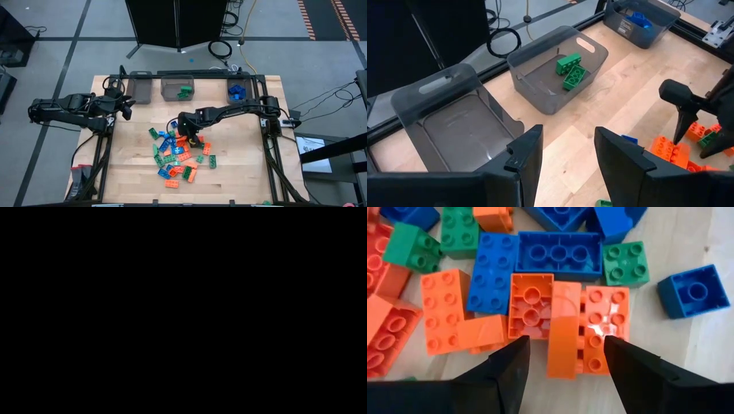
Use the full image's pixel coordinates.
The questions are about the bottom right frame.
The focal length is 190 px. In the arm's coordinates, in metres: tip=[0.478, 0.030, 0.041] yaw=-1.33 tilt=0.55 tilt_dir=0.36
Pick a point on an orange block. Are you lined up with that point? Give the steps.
Orange block: pixel (563, 329)
Where the gripper would land: (568, 343)
Offset right in the picture: about -0.003 m
Offset up in the picture: about 0.009 m
Picture right, in the arm's axes = (cos(yaw), sin(yaw)) = (cos(-1.33), sin(-1.33)) = (0.238, -0.971)
Picture up, in the arm's axes = (-sin(yaw), cos(yaw)) = (0.971, 0.238)
Move = offset right * picture right + offset up * picture up = -0.003 * (0.238, -0.971) + 0.009 * (0.971, 0.238) = (0.008, 0.005) m
New position = tip + move = (0.478, 0.030) + (0.008, 0.005) = (0.486, 0.035) m
Distance to move = sqrt(0.008^2 + 0.005^2) = 0.009 m
Lined up (within 0.02 m)? 0.009 < 0.02, so yes
